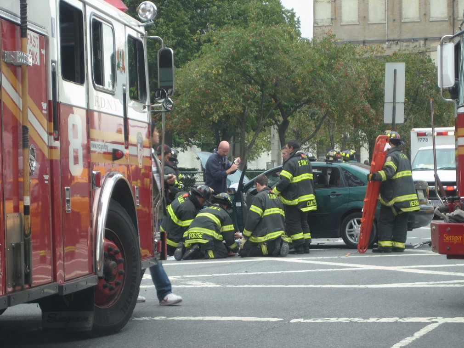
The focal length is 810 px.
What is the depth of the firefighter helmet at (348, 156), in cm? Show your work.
Edge pixels: (341, 154), (355, 154)
Physical span ≈ 30.3 cm
Span in pixels = 355 - 341 = 14 px
Depth = focal length · physical span / span in pixels = 810 · 30.3 / 14 = 1753.1 cm
